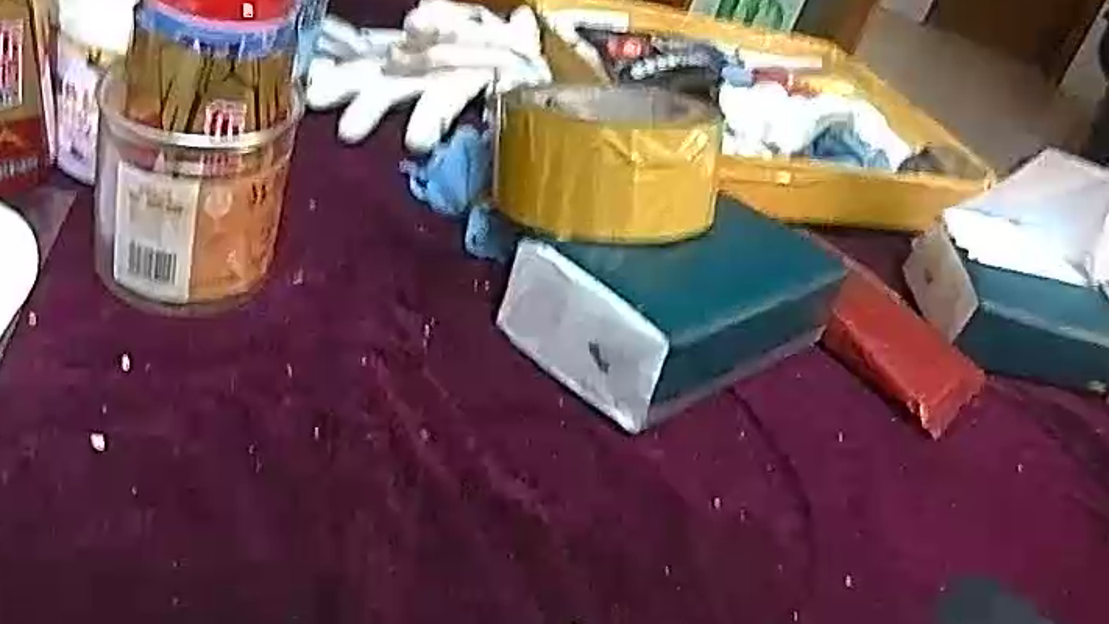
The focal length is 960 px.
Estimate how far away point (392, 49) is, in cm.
51.2
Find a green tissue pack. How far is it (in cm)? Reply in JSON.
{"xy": [680, 308], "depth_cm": 38.1}
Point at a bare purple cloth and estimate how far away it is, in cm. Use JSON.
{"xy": [573, 517], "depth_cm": 35.2}
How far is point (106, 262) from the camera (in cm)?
34.3
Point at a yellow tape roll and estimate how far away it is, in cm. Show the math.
Location: (609, 164)
Opposite edges: (494, 158), (715, 168)
Size in the image = √((715 - 494)² + (168 - 158)²) = 221 px
Real size ≈ 9.7 cm
Depth = focal length · real size / size in the image = 960 · 9.7 / 221 = 42.1 cm
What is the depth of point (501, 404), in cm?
38.4
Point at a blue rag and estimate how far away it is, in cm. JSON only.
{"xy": [465, 172], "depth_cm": 46.1}
